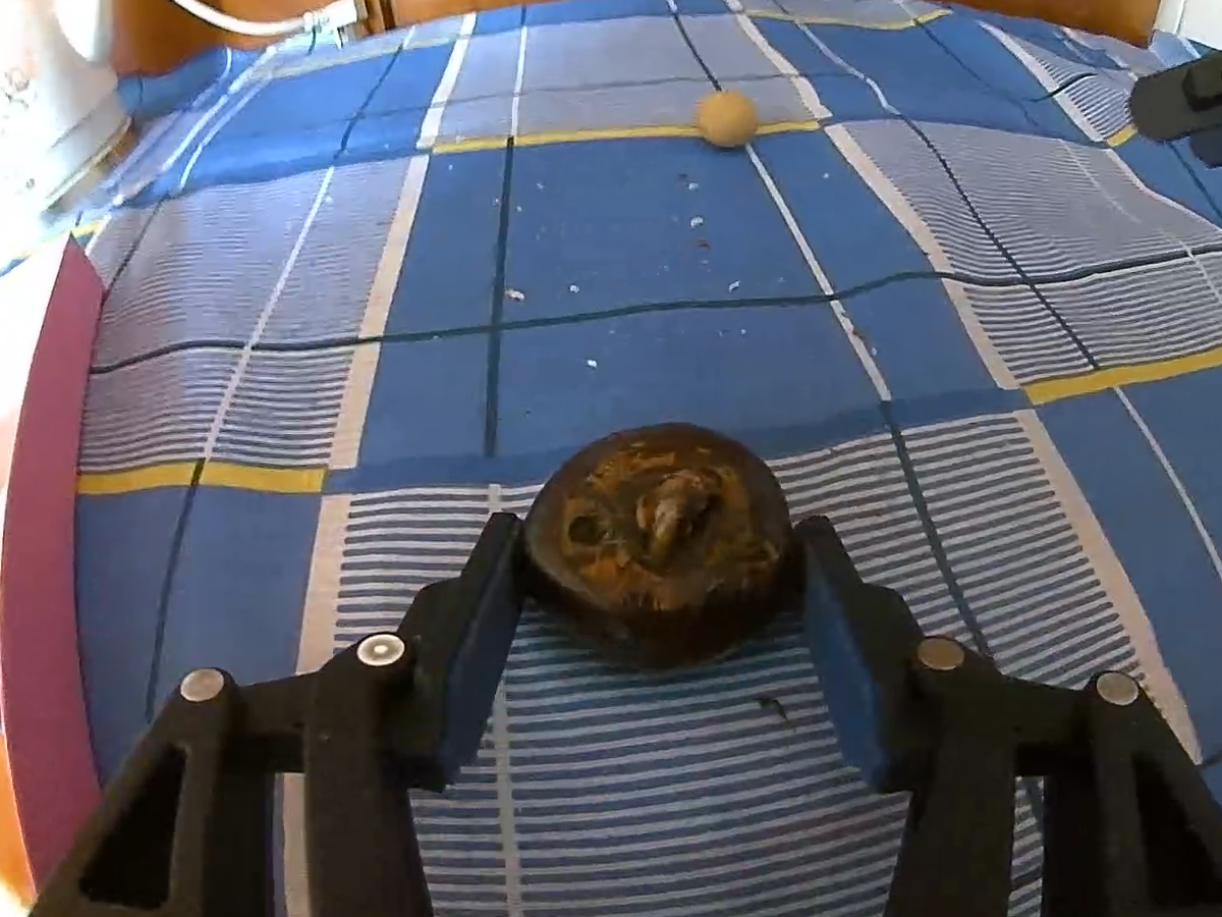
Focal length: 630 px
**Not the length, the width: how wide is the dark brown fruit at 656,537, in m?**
It's about 0.045m across.

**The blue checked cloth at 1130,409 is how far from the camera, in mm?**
143mm.

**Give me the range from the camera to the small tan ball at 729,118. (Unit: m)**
It's about 0.228m away.

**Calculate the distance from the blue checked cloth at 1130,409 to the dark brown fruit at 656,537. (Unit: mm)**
The distance is about 146mm.

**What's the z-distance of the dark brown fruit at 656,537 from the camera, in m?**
Approximately 0.098m.

